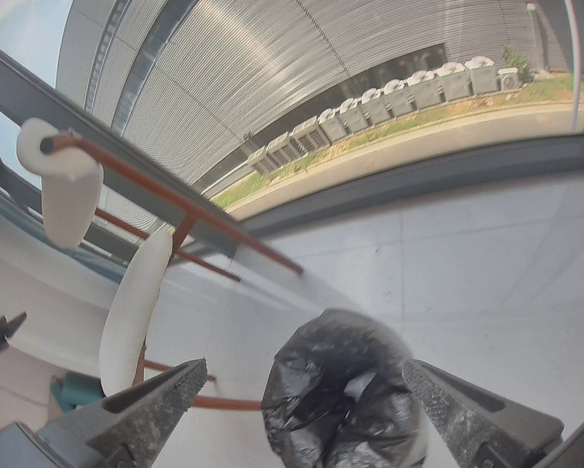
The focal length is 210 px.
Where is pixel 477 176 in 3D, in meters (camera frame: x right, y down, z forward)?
(0.445, -0.156, 0.391)

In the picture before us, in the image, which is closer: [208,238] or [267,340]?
[267,340]

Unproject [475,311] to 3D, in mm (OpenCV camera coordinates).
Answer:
(368, 144, 306)

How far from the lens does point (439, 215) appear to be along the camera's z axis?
0.459m

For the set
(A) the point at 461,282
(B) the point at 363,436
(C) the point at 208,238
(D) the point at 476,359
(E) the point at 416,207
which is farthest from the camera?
(C) the point at 208,238

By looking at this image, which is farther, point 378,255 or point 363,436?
point 378,255

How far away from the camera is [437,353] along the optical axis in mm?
316

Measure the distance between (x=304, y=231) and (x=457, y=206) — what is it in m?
0.487

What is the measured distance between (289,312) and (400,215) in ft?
1.419

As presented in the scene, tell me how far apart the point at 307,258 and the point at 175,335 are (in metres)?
0.939

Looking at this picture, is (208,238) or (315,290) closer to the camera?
(315,290)

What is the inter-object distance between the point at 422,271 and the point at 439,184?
0.756 feet

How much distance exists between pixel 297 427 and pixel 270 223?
676mm

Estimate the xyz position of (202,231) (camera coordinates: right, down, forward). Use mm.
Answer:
(-397, -20, 893)

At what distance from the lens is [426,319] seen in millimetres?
366

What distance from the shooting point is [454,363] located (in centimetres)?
28.4

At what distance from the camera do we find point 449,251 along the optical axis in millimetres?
402

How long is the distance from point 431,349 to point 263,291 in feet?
1.834

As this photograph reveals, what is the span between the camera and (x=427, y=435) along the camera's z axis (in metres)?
0.234

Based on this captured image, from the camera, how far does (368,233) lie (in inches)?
22.63

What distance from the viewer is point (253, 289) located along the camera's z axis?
2.514ft

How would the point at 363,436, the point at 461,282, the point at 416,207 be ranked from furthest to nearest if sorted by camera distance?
the point at 416,207, the point at 461,282, the point at 363,436

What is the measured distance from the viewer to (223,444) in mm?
490
